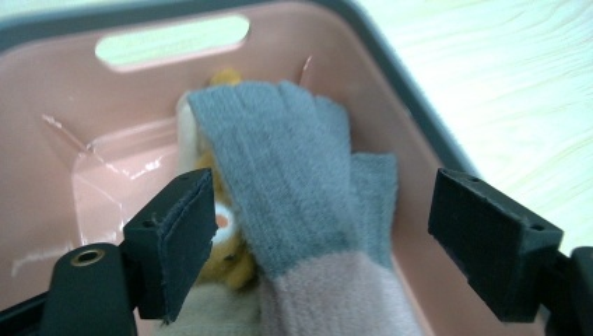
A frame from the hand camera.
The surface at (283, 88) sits 0.17 meters from the camera.
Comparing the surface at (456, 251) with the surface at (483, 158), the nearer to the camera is the surface at (456, 251).
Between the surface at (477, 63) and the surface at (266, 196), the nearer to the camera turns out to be the surface at (266, 196).
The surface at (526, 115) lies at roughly 0.27 meters from the camera.
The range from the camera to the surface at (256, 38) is 0.19 meters.
